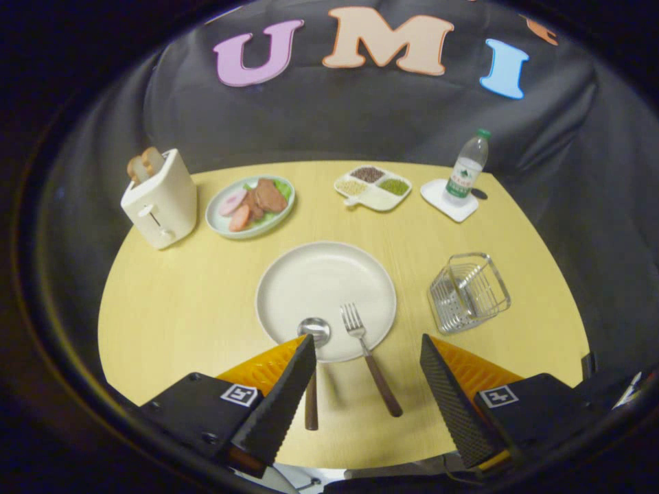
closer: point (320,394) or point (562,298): Point (320,394)
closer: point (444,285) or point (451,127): Point (444,285)
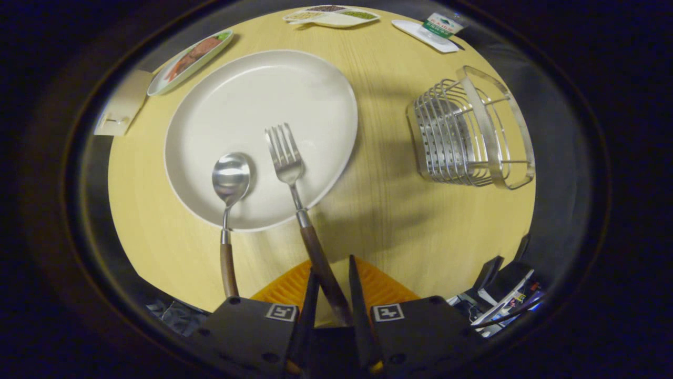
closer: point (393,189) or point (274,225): Point (274,225)
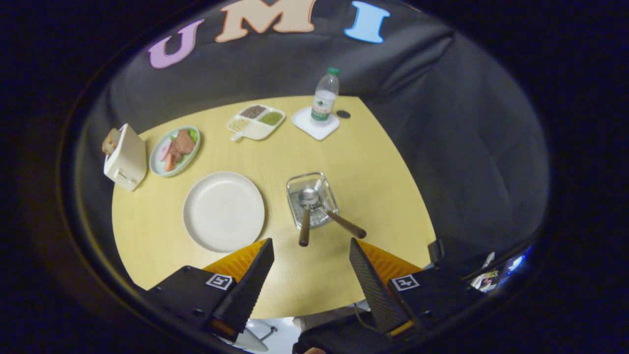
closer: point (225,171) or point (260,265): Point (260,265)
